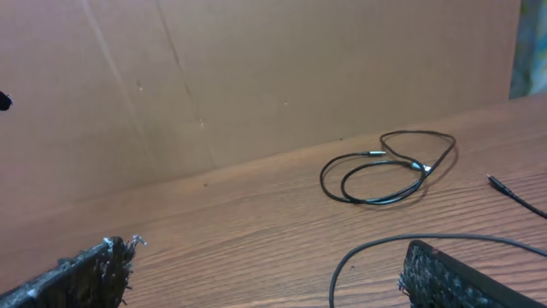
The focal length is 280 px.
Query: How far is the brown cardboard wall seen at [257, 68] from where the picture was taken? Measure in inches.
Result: 22.6 inches.
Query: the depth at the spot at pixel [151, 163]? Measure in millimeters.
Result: 659 millimeters.
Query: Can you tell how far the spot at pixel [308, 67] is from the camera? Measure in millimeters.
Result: 572 millimeters.
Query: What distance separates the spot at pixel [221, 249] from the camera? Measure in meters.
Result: 0.395 meters.
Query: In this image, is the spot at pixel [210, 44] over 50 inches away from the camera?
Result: No.
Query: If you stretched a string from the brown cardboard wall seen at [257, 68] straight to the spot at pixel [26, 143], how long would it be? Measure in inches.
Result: 22.3 inches.
